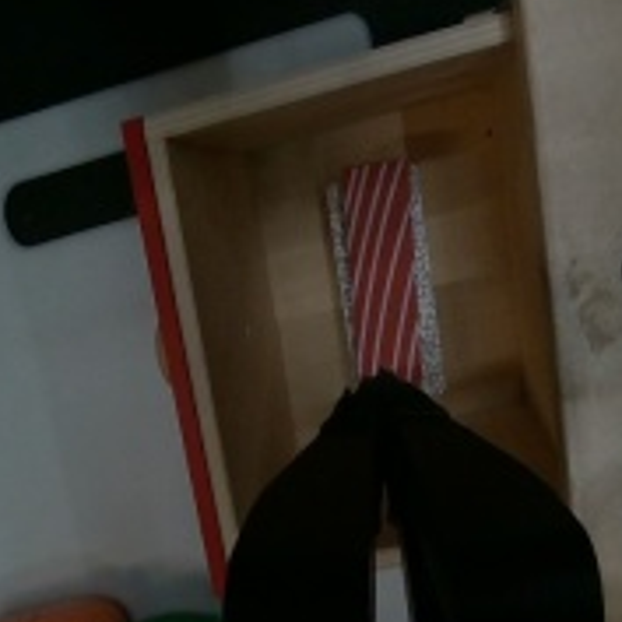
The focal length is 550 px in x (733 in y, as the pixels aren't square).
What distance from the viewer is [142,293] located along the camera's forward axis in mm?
261

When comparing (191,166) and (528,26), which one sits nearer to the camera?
(528,26)

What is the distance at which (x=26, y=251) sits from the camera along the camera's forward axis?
0.880 ft

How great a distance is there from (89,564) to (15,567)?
3.9cm

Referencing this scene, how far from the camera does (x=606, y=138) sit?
134 mm

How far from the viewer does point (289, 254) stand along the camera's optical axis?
246 millimetres

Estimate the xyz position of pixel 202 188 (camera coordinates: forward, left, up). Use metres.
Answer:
(0.187, 0.036, 0.030)

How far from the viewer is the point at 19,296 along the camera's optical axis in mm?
271

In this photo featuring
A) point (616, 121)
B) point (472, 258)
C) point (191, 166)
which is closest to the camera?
point (616, 121)

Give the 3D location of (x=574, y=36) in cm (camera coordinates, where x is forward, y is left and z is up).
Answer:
(13.2, -6.5, 5.1)

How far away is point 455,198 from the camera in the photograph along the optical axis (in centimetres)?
23.2

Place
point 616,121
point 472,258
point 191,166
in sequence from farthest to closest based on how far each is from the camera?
1. point 472,258
2. point 191,166
3. point 616,121

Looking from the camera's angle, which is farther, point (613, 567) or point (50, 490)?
point (50, 490)

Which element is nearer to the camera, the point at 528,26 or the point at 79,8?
the point at 528,26

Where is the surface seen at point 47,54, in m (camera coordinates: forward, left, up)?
(0.256, 0.117, 0.086)

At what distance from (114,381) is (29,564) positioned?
0.089 meters

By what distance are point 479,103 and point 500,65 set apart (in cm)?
5.7

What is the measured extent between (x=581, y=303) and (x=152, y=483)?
0.207 m

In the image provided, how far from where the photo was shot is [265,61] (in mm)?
240

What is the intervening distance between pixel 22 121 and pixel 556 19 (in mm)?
231

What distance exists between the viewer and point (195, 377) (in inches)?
6.74

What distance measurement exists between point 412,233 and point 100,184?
0.471 ft

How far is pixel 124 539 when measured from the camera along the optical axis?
0.277 m
